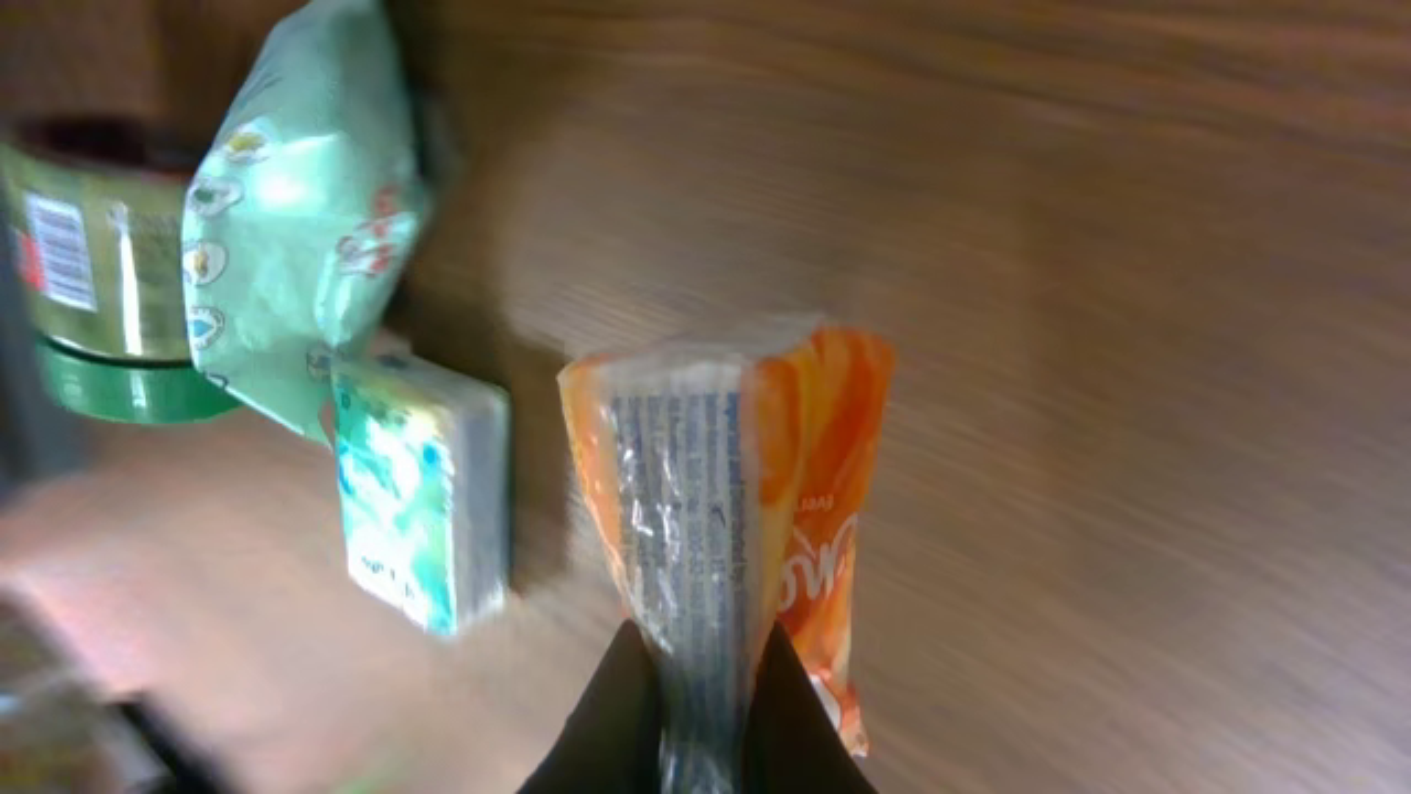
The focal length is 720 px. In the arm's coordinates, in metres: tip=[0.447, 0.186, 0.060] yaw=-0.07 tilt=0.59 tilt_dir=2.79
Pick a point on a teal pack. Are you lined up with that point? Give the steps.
Teal pack: at (305, 197)
Spot straight below the gripper: (877, 487)
Offset right in the image ≈ -0.134 m
Offset up in the image ≈ 0.059 m
Image right, in the arm's axes = (cos(yaw), sin(yaw)) = (cos(-0.07), sin(-0.07)) = (0.998, -0.070)
Image up, in the arm's axes = (-sin(yaw), cos(yaw)) = (0.070, 0.998)
Move = offset right × image right + offset up × image up = -0.134 × (0.998, -0.070) + 0.059 × (0.070, 0.998) = (-0.130, 0.068) m
Target = tip + move = (0.447, 0.186) + (-0.130, 0.068) = (0.317, 0.254) m
Distance to move = √((-0.130)² + 0.068²) = 0.147 m
Lined up (within 0.02 m)? 0.147 ≥ 0.02, so no
